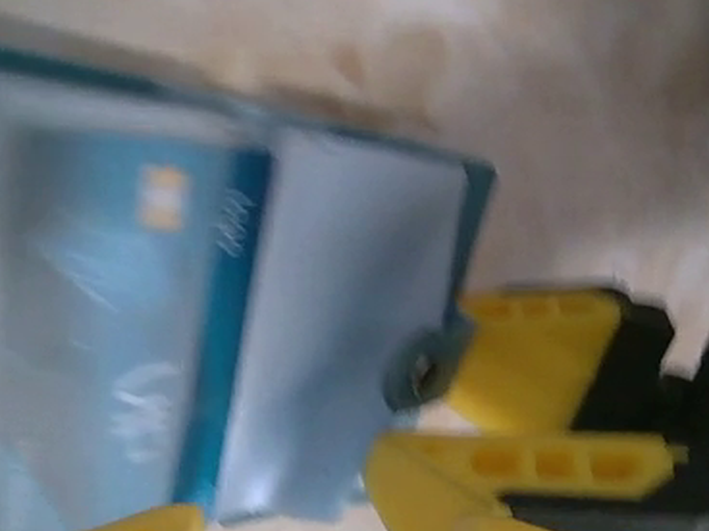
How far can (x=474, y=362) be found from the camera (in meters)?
0.222

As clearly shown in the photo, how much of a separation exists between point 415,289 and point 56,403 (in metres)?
0.092

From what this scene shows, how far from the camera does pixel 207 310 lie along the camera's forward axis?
0.151 m

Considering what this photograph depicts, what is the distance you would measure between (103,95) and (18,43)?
0.056 ft

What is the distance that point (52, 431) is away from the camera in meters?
0.135

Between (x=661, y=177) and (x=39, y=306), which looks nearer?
(x=39, y=306)

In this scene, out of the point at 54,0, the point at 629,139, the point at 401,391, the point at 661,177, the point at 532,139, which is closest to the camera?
the point at 54,0

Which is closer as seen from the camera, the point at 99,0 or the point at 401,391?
the point at 99,0

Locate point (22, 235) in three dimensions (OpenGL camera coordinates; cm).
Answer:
(-5.5, 0.5, -12.3)

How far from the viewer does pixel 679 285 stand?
13.87 inches

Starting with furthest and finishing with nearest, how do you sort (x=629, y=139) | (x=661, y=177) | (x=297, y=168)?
(x=661, y=177)
(x=629, y=139)
(x=297, y=168)

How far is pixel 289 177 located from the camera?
15.5 cm

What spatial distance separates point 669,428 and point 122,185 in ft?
0.525

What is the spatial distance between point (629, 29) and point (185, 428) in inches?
7.64

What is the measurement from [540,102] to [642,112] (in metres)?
0.065

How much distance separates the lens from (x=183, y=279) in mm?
145

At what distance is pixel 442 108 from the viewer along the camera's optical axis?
0.203 metres

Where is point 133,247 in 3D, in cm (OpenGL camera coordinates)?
(-4.0, 0.3, -13.5)

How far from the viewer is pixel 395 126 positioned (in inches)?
7.63

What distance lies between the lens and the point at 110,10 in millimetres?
134

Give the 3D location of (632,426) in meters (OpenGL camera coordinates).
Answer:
(0.080, -0.046, -0.221)

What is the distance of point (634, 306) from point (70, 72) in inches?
6.42

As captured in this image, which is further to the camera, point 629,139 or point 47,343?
point 629,139
